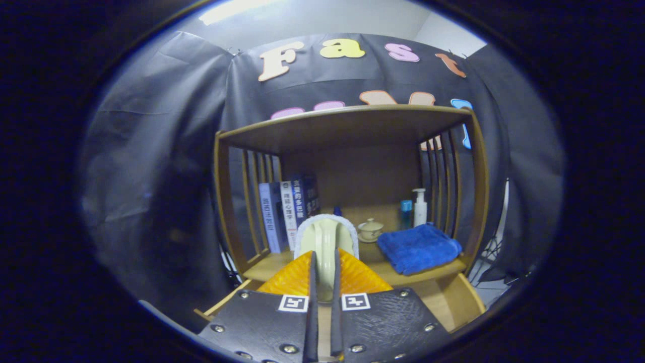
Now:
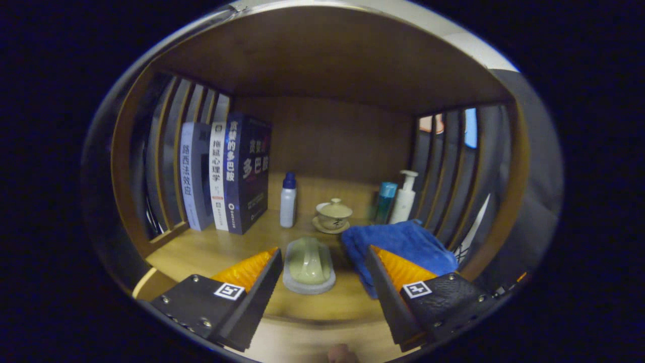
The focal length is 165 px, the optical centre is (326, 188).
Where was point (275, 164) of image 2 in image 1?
[323, 201]
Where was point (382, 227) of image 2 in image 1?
[403, 231]
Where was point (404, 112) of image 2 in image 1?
[408, 143]
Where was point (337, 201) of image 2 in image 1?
[371, 220]
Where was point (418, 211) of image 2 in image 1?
[432, 215]
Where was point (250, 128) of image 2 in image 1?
[305, 182]
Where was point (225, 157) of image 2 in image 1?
[294, 203]
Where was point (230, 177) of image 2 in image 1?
[300, 215]
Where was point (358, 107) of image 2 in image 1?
[372, 149]
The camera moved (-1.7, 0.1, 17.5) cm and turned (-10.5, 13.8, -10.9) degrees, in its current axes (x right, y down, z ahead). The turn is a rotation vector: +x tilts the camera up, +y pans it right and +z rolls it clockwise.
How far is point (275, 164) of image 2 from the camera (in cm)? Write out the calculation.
Same point in image 1: (323, 201)
Lens distortion: small
Without the rotation = (323, 201) rotated by (10.5, -13.8, 10.9) degrees = (283, 166)
Shift in x = 283 - 275 = 8 px, too small to triangulate
Estimated depth ≈ 41.3 cm
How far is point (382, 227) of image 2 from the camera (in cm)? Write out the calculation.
Same point in image 1: (403, 231)
Lens distortion: too large to triangulate
Estimated depth ≈ 28.8 cm
